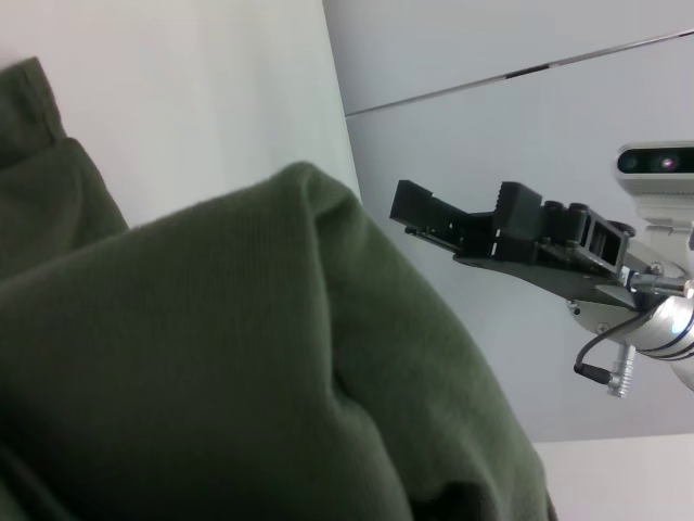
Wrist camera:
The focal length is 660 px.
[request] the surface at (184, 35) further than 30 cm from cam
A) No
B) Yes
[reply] B
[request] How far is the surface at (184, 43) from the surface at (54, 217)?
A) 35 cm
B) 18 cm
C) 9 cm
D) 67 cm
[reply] B
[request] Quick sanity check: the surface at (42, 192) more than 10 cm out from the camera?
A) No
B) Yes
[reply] B
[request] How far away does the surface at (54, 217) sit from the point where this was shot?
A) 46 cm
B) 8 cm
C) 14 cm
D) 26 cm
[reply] D
